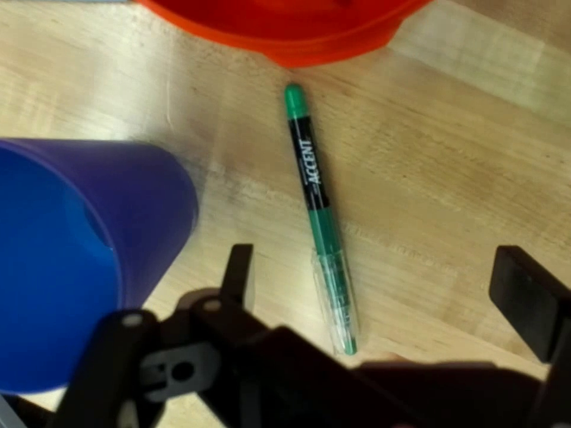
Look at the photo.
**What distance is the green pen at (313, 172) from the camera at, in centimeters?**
Roughly 19.4 centimeters.

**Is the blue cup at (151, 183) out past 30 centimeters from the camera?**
No

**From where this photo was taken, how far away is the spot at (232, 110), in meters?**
That's 0.205 meters.

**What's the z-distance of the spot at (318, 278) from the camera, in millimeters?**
Close to 212 millimeters.

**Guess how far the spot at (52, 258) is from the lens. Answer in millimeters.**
Approximately 198 millimeters.

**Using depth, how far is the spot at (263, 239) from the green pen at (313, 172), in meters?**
That's roughly 0.046 meters.

